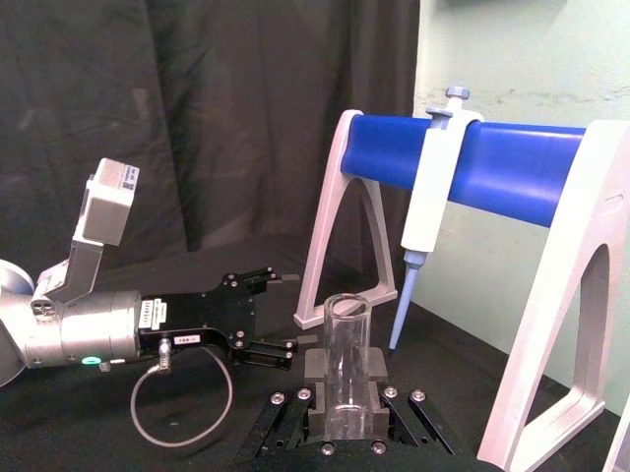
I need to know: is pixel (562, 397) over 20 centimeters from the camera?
yes
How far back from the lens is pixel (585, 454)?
around 33.8 centimeters
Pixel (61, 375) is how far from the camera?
around 43.3 centimeters
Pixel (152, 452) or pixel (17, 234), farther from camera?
pixel (17, 234)
